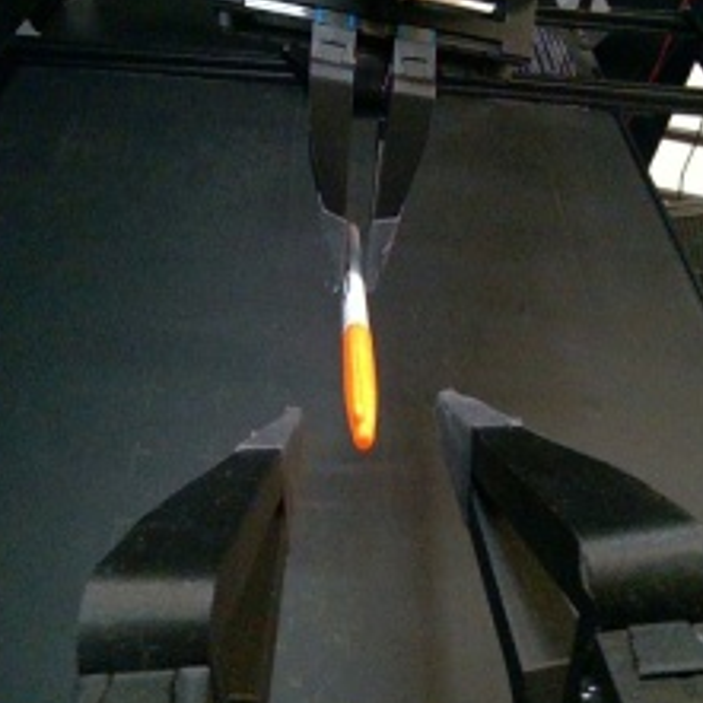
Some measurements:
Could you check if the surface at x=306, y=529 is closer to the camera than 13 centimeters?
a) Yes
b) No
b
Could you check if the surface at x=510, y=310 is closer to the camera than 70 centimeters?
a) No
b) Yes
b
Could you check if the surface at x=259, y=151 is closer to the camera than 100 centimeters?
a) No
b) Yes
b
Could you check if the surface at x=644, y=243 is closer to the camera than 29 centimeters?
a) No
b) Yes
a
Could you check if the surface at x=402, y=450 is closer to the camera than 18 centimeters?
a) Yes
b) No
b
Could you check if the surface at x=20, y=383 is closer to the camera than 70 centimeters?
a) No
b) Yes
b
